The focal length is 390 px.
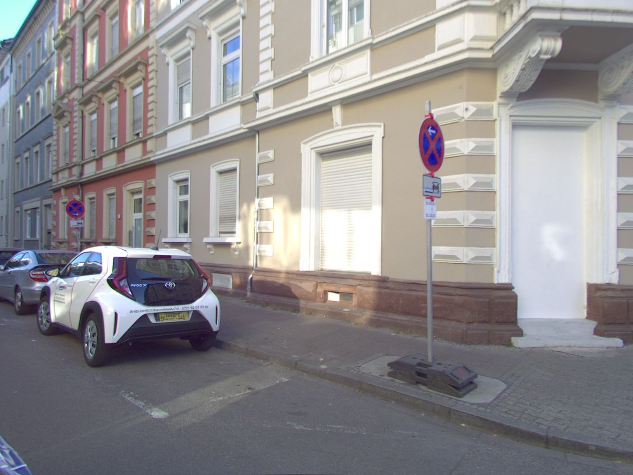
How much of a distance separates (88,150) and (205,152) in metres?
9.97

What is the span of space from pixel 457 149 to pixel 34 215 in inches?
1042

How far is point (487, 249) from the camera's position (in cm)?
601

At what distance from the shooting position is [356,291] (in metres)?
7.41

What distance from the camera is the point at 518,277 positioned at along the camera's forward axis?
20.7ft

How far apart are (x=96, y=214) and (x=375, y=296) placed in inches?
572

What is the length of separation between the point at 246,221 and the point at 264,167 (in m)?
1.48

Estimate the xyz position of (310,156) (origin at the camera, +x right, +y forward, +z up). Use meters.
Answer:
(-0.12, 8.21, 1.64)

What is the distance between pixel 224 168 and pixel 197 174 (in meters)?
1.22

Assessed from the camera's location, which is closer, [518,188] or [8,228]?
[518,188]

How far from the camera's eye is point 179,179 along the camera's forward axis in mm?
12371

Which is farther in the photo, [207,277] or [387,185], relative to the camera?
[387,185]

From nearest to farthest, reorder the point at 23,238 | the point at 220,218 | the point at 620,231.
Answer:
1. the point at 620,231
2. the point at 220,218
3. the point at 23,238

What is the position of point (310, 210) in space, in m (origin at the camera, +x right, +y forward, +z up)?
(-0.12, 8.20, 0.55)

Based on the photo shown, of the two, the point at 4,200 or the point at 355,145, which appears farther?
the point at 4,200

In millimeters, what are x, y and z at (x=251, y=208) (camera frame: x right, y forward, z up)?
(-1633, 9791, 710)

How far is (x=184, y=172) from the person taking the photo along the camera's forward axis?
12.0 m

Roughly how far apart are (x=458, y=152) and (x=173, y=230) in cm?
935

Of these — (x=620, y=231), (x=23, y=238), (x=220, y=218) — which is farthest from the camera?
(x=23, y=238)

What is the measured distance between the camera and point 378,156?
7133mm

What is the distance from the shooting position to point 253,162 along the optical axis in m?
9.78

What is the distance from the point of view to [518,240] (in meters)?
6.34

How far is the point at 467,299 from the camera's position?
5.89 m
